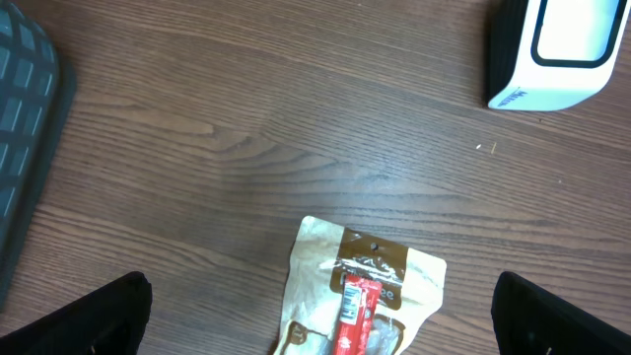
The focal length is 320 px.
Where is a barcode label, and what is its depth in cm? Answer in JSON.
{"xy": [351, 299], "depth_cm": 30.4}
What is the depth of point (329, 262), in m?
0.320
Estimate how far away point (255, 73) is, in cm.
33.7
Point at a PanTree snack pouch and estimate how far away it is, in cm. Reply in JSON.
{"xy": [336, 251], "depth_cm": 32.7}
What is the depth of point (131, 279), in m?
0.085
